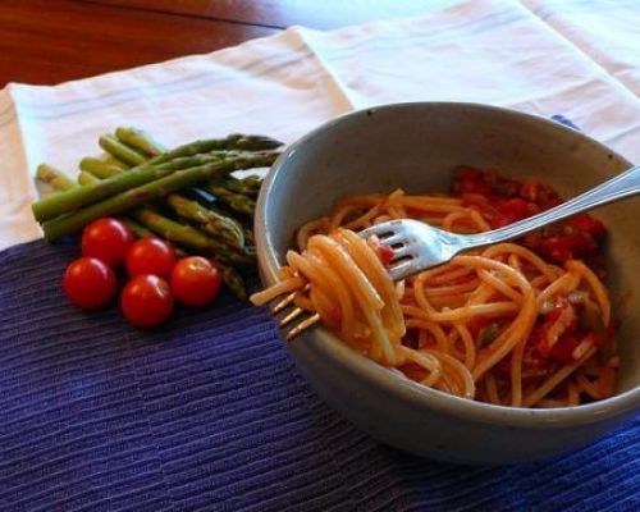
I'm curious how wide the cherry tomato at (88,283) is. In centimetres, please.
2.7

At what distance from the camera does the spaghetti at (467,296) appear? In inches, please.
20.6

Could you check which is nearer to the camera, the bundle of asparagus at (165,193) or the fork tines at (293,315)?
fork tines

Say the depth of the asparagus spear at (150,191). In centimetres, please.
60.8

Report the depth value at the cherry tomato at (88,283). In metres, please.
0.570

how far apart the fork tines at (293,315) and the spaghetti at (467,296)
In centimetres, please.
10.6

